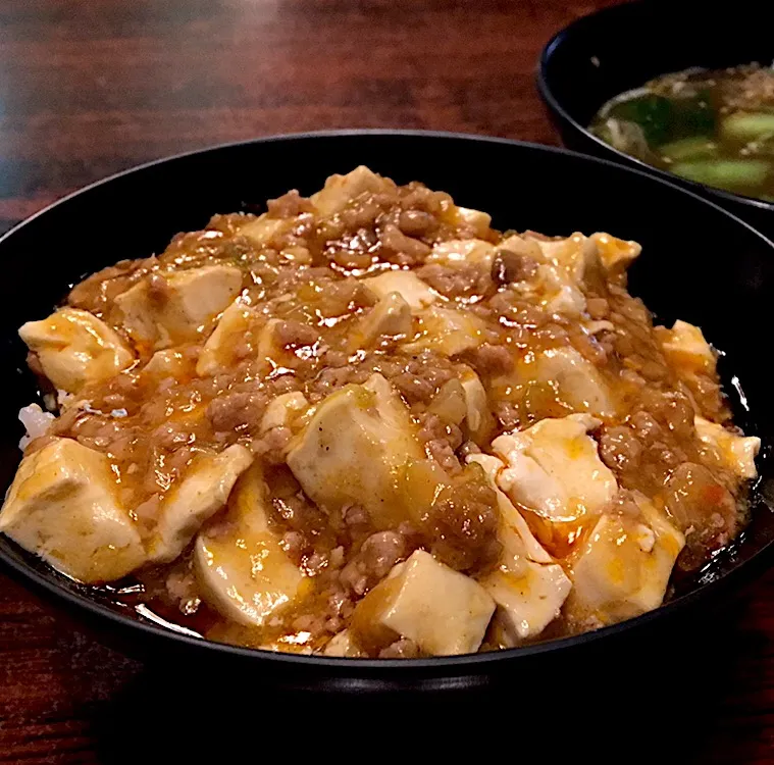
From the camera's viewpoint, the farther of the green vegetable near (647, 115) and the tofu cube near (521, 570) is the green vegetable.
Seen from the camera, of the point at (15, 289) and the point at (247, 51) the further one is the point at (247, 51).
The distance between the lens and the point at (212, 36) is 22.4 inches.
From the lens, the point at (151, 100) is about 20.1 inches away.
